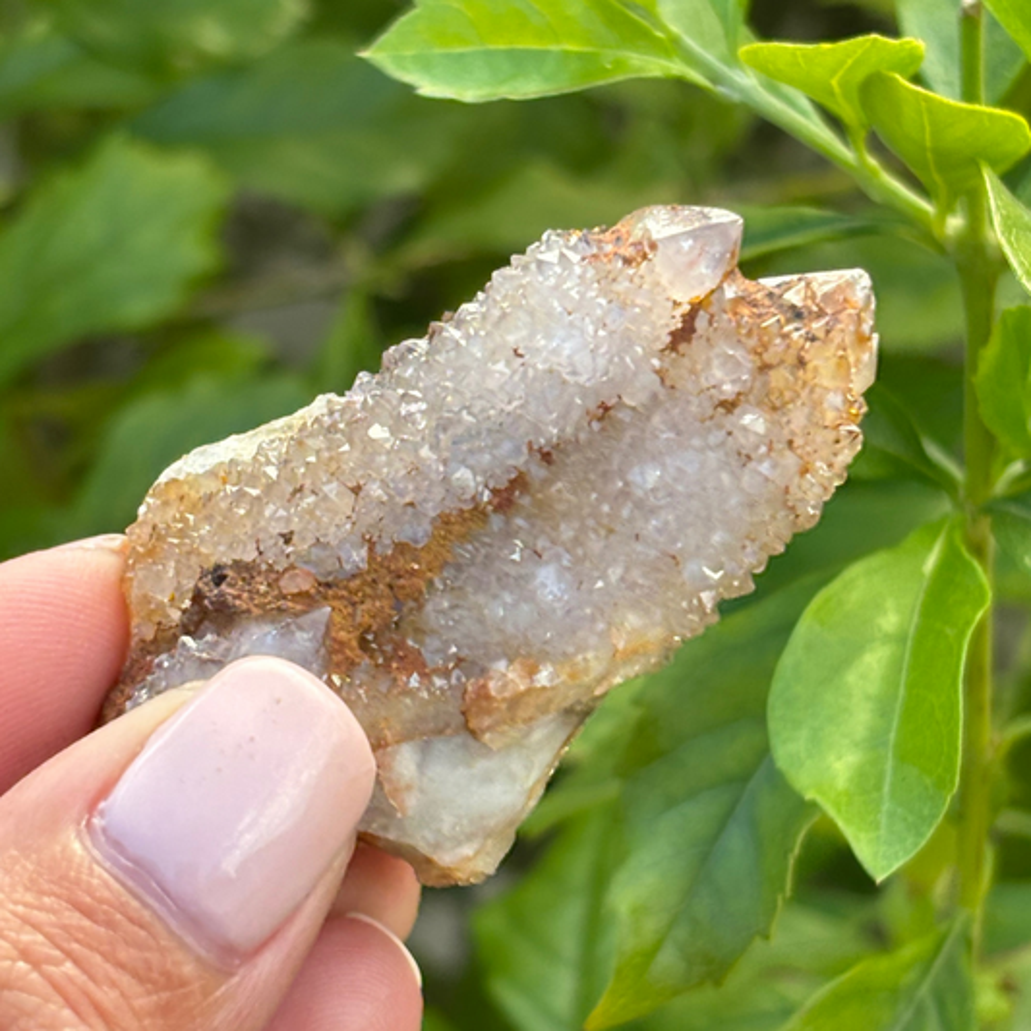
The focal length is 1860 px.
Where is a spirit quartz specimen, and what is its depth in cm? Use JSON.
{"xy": [513, 515], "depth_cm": 13.2}
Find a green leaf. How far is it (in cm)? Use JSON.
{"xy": [705, 815], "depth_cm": 14.6}
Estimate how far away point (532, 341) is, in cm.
12.9
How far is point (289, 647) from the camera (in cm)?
13.4
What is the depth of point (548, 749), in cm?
13.5
